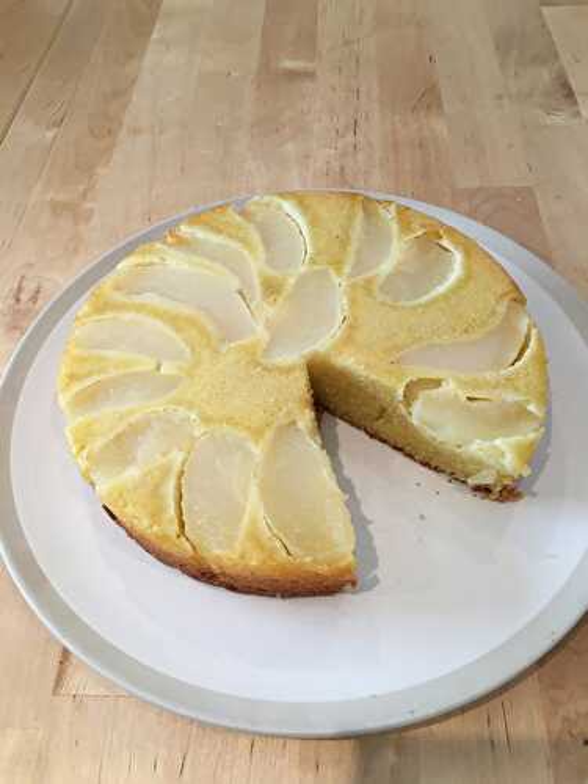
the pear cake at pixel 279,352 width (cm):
21.7
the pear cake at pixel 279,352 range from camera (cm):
54.7
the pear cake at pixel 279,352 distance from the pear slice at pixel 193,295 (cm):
5.4
